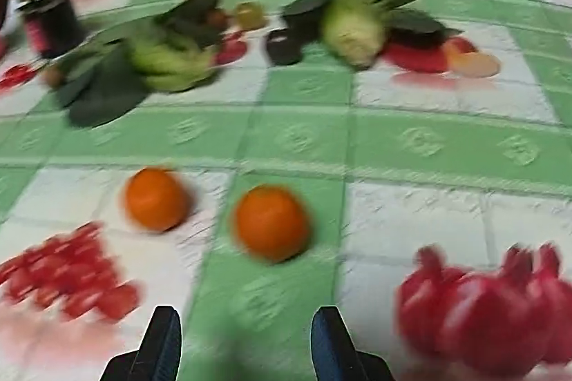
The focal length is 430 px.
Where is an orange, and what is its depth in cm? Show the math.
Pixel: (271, 221)
Endpoints: (246, 193), (296, 254)
Size in pixels = √((296 - 246)² + (254 - 193)²) = 79 px
Real size ≈ 3.1 cm
Distance = focal length · real size / size in pixels = 430 · 3.1 / 79 = 16.9 cm
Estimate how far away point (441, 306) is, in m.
0.152
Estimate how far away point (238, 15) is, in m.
0.325
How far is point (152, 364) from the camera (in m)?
0.090
